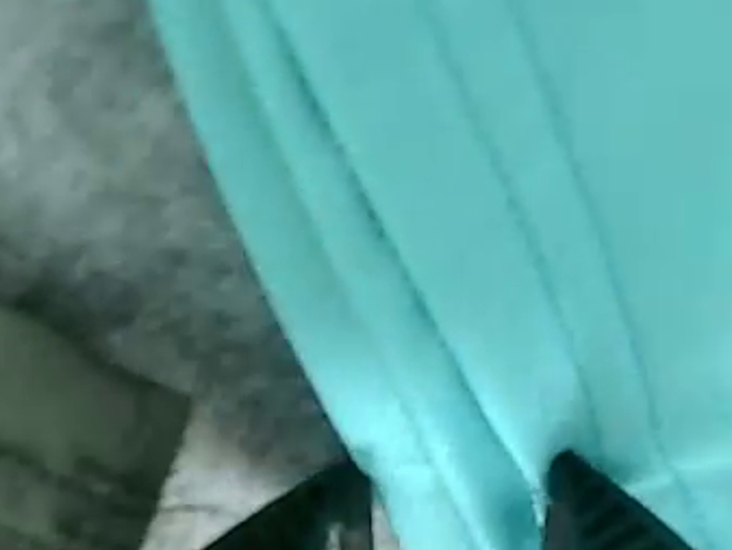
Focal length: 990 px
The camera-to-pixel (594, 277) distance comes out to 0.12 m.
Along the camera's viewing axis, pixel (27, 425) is 0.11 m out.
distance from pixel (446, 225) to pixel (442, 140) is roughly 0.01 m
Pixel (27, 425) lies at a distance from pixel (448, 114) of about 0.06 m.
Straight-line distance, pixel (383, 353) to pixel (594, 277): 0.03 m.
